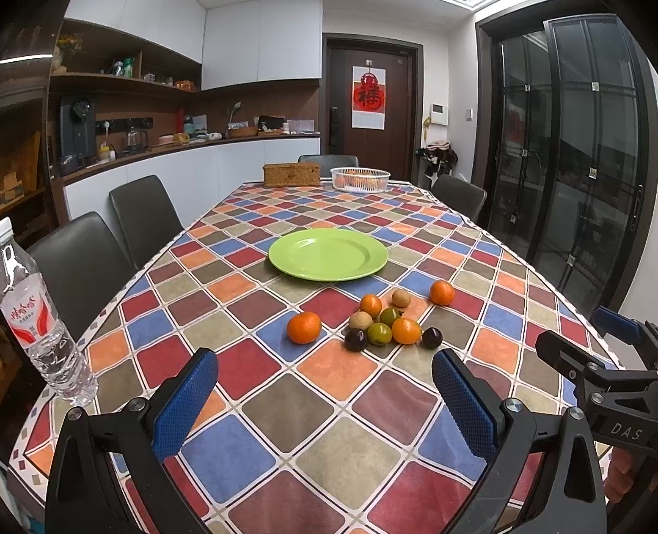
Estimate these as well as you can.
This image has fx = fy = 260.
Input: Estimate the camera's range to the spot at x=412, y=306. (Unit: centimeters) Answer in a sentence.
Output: The spot at x=412, y=306 sits 36.6 centimeters from the camera.
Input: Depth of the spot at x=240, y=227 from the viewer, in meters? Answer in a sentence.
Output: Along the camera's viewing axis, the spot at x=240, y=227 is 0.651 meters out.
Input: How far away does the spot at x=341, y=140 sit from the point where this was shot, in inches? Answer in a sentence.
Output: The estimated depth of the spot at x=341, y=140 from the camera is 93.4 inches.
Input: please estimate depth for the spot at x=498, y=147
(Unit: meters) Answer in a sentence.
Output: From where the picture was taken, the spot at x=498, y=147 is about 1.599 meters away.
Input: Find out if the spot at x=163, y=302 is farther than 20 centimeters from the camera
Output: yep
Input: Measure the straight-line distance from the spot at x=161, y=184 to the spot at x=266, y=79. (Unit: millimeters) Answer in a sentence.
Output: Between the spot at x=161, y=184 and the spot at x=266, y=79, the distance is 1283 millimeters.
